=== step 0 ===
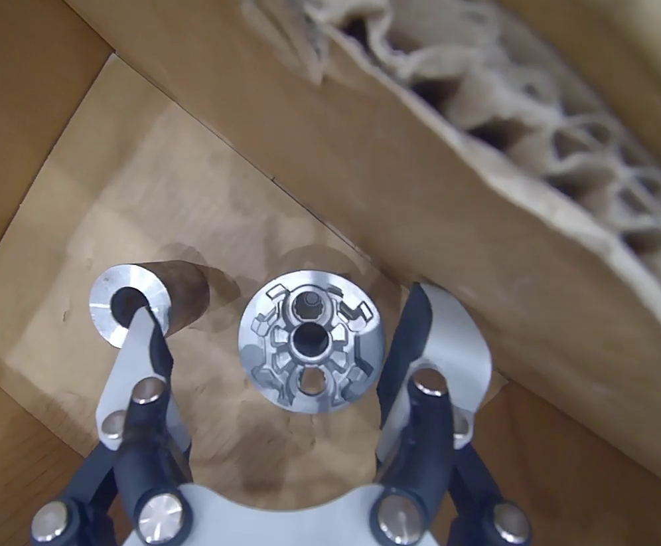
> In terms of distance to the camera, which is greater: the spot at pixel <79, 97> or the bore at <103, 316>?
The spot at pixel <79, 97>.
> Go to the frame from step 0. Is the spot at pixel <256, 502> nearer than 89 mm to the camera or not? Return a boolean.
False
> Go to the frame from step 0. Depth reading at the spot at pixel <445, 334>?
88 mm.
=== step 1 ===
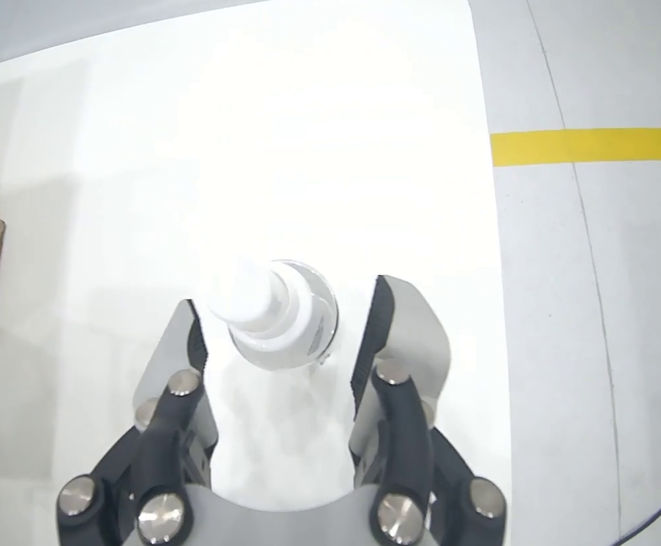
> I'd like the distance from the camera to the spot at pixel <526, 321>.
762 mm.
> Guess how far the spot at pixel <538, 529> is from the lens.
675 mm.
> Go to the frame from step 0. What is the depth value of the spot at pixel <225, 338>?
182 mm.
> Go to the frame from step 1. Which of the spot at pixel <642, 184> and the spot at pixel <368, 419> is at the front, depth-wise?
The spot at pixel <368, 419>.
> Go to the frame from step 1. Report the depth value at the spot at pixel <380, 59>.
236 mm.
